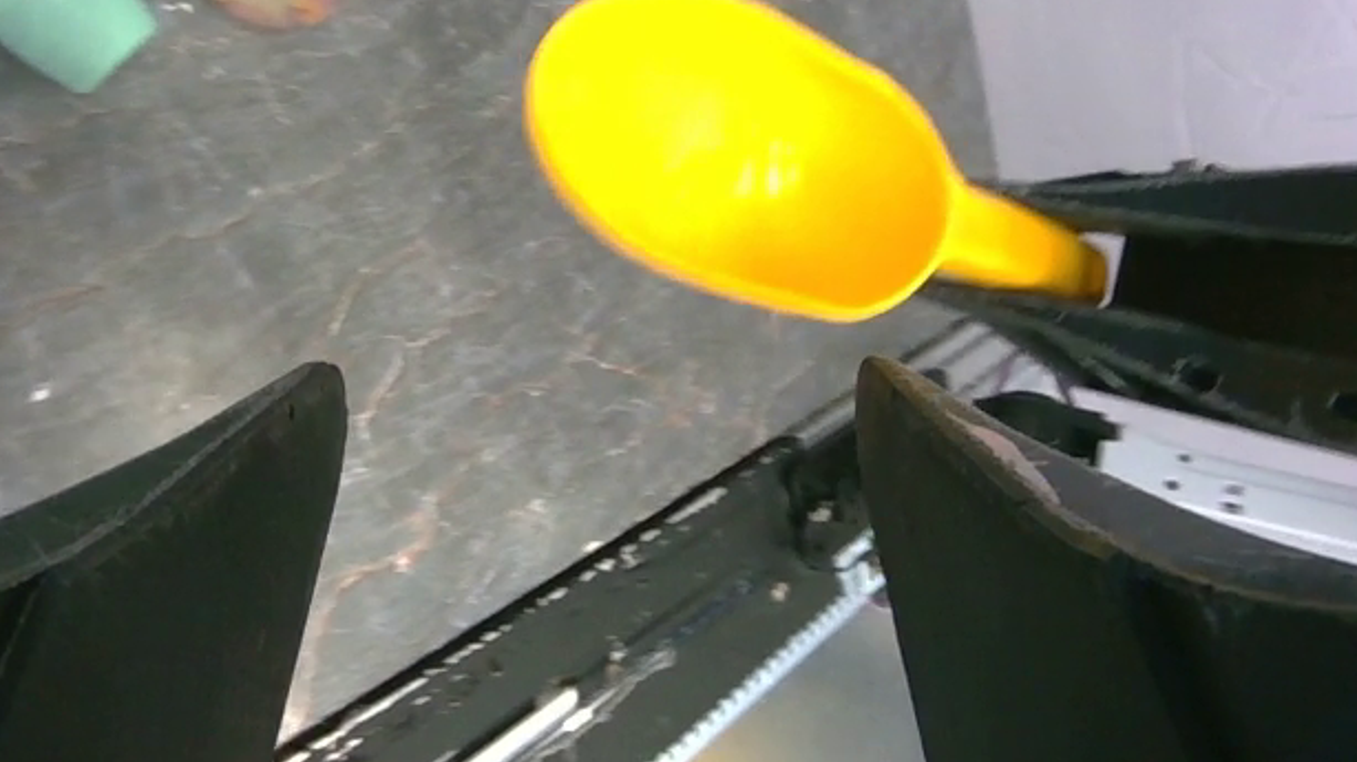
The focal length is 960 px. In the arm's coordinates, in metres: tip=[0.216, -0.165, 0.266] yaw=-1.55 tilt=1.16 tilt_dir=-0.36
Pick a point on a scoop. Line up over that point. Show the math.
Scoop: at (739, 151)
Going straight down, the gripper lands at: (134, 380)
Offset right in the picture ≈ 0.071 m
Offset up in the picture ≈ 0.053 m
Picture right, in the arm's axes = (cos(yaw), sin(yaw)) = (cos(-1.55), sin(-1.55)) = (0.021, -1.000)
Picture up, in the arm's axes = (-sin(yaw), cos(yaw)) = (1.000, 0.021)
Move = offset right · picture right + offset up · picture up = 0.071 · (0.021, -1.000) + 0.053 · (1.000, 0.021) = (0.054, -0.070) m
Goal = tip + move = (0.216, -0.165) + (0.054, -0.070) = (0.270, -0.235) m
Length of the move = √(0.054² + (-0.070)²) = 0.088 m
Lined up already (within 0.02 m)? 0.088 ≥ 0.02, so no
